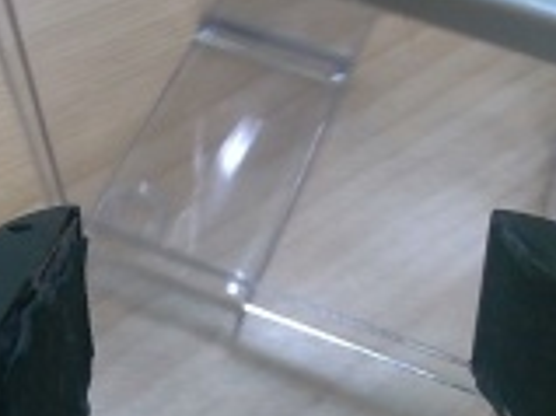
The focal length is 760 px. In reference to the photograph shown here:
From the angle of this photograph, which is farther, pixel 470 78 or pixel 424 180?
pixel 470 78

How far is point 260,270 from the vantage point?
0.170m

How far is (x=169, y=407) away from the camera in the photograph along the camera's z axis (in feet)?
0.493

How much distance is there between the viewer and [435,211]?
18.3 centimetres

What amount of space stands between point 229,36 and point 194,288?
7.8 centimetres

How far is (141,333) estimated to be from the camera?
159 mm

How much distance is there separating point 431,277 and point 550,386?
0.082 metres

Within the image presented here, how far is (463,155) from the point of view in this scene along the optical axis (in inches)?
7.63

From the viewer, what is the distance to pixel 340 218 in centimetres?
18.0

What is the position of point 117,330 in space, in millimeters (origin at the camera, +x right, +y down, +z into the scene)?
(-34, 26, 159)

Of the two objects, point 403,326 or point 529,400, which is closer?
point 529,400

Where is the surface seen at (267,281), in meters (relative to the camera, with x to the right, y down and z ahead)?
(-0.003, 0.017, 0.169)

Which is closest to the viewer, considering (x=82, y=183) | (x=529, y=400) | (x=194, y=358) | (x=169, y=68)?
(x=529, y=400)

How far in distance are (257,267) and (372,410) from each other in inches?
1.60

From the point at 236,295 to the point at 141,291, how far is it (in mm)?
21

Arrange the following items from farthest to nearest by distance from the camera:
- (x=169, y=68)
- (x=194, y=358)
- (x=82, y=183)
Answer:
(x=169, y=68), (x=82, y=183), (x=194, y=358)

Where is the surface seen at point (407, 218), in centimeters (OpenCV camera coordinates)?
(3.0, 0.3, 18.1)

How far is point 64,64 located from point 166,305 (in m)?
0.076

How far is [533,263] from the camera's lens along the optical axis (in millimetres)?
95

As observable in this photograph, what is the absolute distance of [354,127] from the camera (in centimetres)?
19.6

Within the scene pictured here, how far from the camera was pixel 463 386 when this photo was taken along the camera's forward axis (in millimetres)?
159

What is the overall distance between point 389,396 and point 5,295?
0.097m

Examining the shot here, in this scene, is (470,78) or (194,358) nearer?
(194,358)
